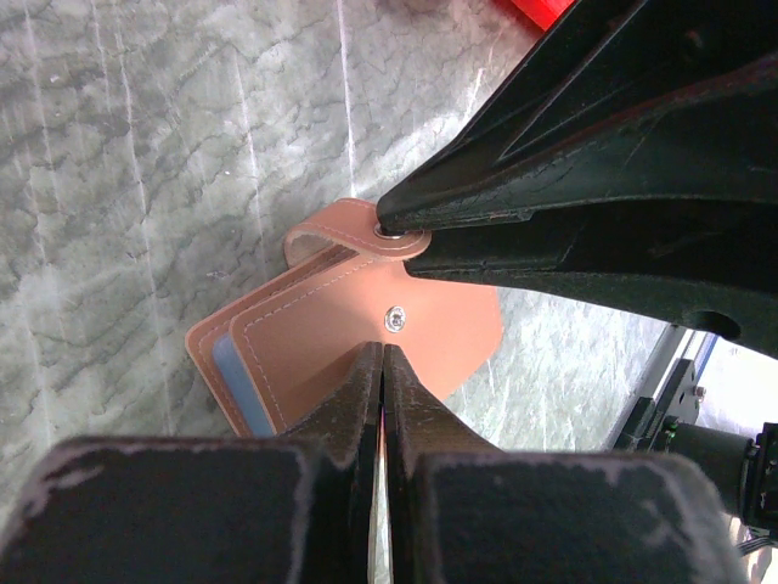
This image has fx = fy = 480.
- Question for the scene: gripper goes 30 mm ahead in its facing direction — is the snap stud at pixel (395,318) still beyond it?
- Nope.
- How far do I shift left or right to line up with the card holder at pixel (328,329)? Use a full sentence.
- The TCP must translate sideways to align with the card holder at pixel (328,329), by 0.7 in to the left.
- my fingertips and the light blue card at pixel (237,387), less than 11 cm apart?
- Yep.
